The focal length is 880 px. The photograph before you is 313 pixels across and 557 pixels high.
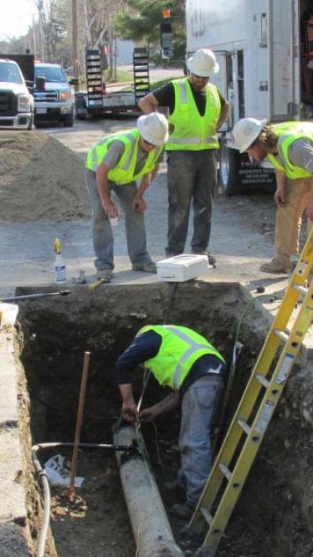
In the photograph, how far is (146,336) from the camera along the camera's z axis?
20.2 ft

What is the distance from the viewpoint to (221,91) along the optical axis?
13224 millimetres

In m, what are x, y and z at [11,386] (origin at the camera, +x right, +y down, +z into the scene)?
(-0.93, 0.70, 5.65)

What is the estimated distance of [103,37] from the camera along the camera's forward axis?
5739cm

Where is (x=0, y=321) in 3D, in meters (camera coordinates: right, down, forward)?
(-1.22, 0.34, 6.89)

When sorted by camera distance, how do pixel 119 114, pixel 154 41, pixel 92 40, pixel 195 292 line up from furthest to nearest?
pixel 92 40
pixel 154 41
pixel 119 114
pixel 195 292

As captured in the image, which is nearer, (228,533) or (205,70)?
(228,533)

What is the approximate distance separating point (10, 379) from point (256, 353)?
82.2 inches

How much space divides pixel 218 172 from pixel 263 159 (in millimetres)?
7251

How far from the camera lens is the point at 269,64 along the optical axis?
34.9 ft

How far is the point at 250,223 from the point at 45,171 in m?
3.81

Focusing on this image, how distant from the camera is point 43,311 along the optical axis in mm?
7690

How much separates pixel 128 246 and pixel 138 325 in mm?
940

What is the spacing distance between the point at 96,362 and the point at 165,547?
305cm

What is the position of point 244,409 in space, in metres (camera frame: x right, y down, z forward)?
(0.58, 0.85, 5.74)

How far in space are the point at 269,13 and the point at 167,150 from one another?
3339 mm

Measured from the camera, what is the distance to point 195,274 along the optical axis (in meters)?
7.72

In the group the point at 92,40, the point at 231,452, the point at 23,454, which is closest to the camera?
the point at 23,454

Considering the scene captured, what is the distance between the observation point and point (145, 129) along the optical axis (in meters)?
7.43

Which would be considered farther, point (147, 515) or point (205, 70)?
point (205, 70)

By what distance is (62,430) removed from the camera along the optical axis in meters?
7.90

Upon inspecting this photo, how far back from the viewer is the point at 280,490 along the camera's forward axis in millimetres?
5855

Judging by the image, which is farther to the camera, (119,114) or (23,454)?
(119,114)
